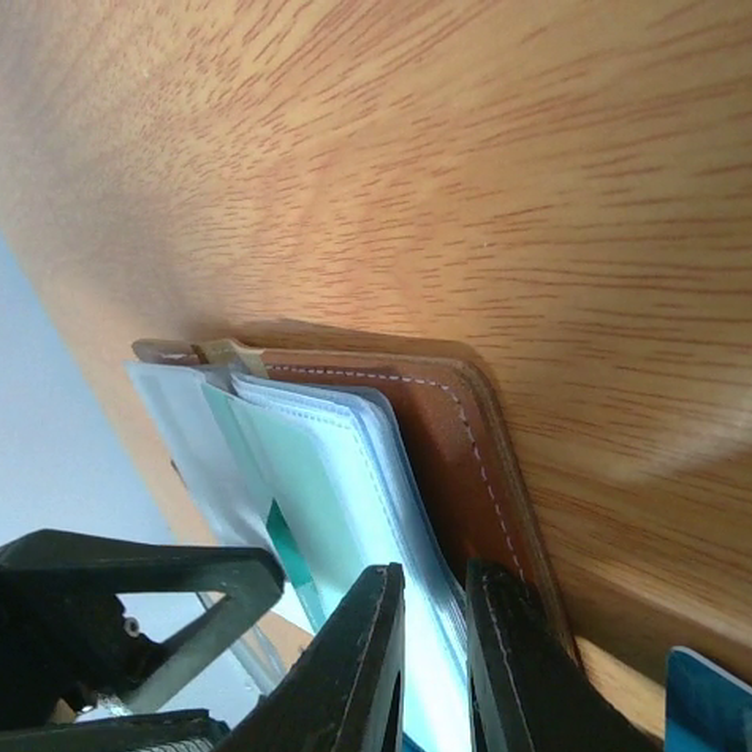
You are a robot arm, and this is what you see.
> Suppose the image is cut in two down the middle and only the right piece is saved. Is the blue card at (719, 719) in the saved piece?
Yes.
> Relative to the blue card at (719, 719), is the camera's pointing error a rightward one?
No.
